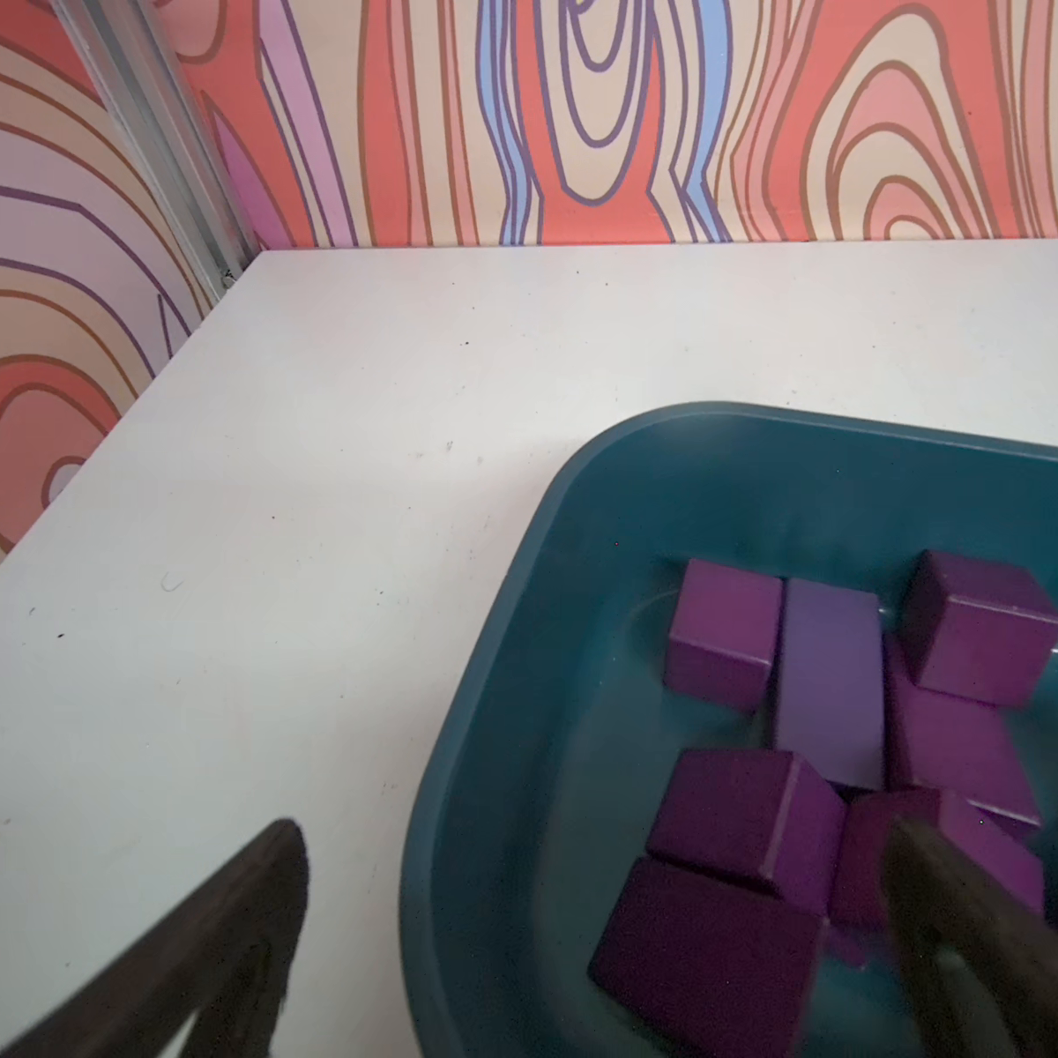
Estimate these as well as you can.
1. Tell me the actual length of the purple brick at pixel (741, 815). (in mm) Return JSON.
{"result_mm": 44}
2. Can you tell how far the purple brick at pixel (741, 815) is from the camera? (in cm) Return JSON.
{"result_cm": 14.4}
